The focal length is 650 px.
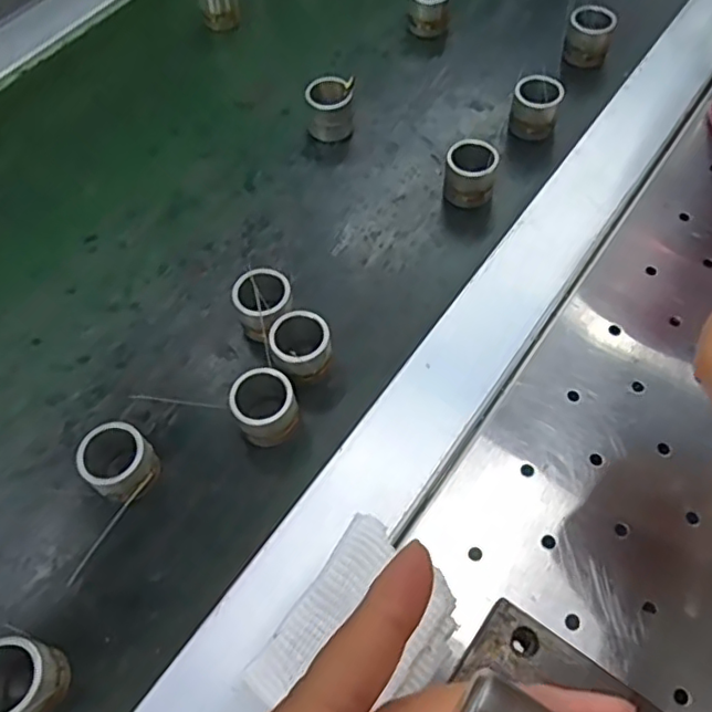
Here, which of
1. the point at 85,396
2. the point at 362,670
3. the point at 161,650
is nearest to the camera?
the point at 362,670

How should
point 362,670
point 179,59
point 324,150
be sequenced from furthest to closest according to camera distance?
point 179,59 → point 324,150 → point 362,670

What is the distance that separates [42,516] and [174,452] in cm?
5.5

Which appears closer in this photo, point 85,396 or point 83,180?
point 85,396

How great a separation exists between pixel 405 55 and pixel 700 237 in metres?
0.201

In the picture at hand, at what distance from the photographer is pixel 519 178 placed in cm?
33.9

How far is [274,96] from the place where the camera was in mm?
376

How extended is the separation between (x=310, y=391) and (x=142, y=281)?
4.07 inches

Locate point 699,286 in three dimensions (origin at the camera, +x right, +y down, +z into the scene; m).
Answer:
(0.156, -0.031, 0.295)

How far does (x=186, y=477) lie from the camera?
26.0cm

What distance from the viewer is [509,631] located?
0.213 metres

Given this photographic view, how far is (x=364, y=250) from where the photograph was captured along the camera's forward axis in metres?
0.315

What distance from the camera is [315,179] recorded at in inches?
13.44

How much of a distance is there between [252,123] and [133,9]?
0.143 m

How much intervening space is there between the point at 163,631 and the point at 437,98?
303mm

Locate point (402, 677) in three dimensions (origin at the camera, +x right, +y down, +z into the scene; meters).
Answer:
(0.015, 0.105, 0.212)

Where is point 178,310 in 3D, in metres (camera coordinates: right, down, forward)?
(-0.083, -0.021, 0.302)

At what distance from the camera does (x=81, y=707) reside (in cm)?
22.2

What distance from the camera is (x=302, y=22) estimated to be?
16.45 inches

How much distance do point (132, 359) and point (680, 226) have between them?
265mm

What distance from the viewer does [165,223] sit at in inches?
12.90

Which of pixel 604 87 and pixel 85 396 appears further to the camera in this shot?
pixel 604 87

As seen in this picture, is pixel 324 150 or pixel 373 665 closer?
pixel 373 665
